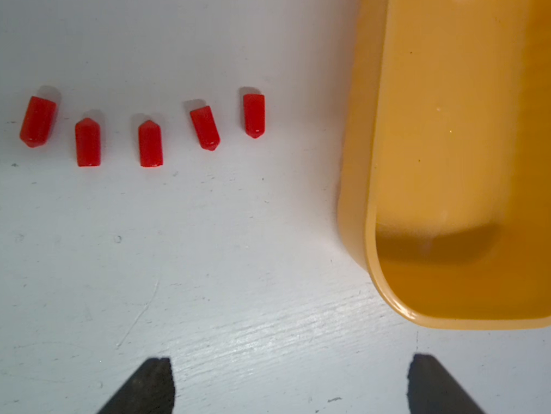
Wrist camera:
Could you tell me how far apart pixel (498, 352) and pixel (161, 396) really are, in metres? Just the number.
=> 0.287
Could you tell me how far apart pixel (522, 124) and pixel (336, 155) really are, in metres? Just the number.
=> 0.151
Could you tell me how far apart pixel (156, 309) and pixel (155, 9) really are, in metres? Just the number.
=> 0.161
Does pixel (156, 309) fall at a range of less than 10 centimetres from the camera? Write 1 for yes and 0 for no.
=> 0
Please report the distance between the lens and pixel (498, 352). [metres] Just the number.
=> 0.289
